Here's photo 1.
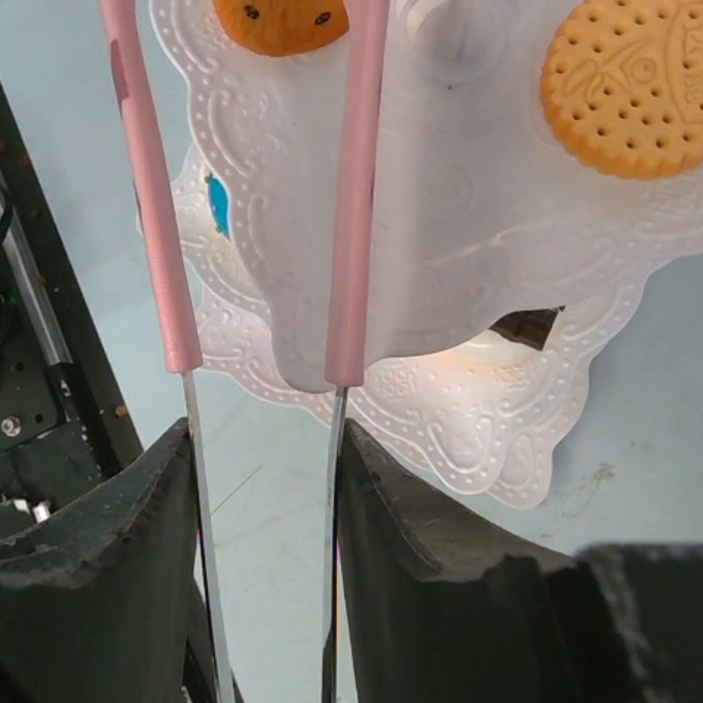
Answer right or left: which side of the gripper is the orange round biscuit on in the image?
right
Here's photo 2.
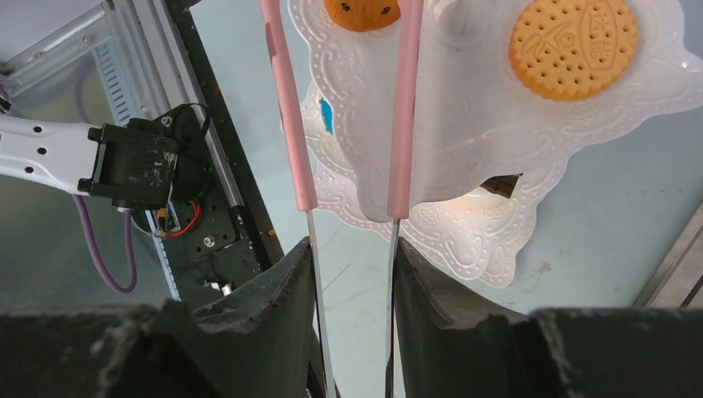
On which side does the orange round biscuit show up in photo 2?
right
